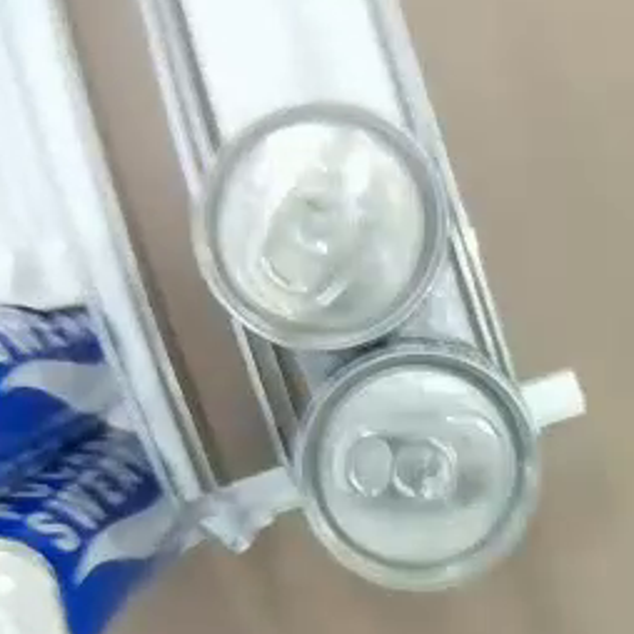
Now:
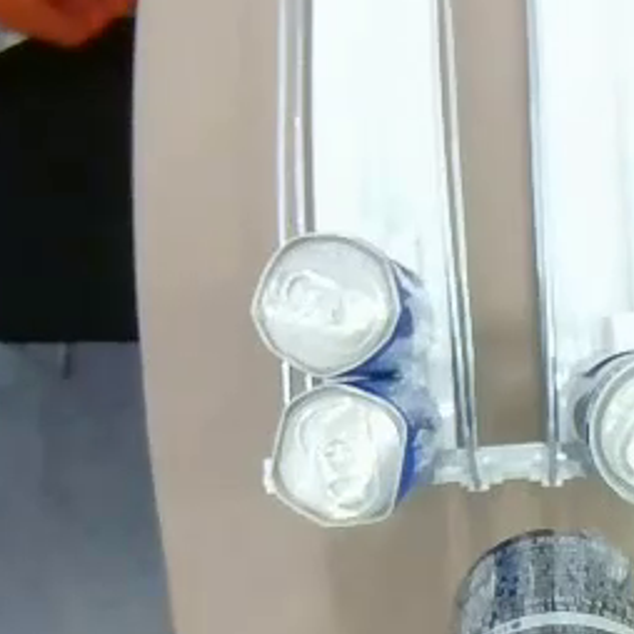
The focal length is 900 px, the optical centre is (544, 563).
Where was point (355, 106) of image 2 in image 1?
out of view
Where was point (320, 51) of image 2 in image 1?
out of view
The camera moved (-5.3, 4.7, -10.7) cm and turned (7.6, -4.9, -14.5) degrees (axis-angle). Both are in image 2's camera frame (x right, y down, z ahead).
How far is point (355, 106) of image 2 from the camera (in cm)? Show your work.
Same point in image 1: out of view, so can't triangulate
Estimated depth ≈ 40.9 cm
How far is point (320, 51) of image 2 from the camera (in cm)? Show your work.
Same point in image 1: out of view, so can't triangulate
Estimated depth ≈ 40.2 cm
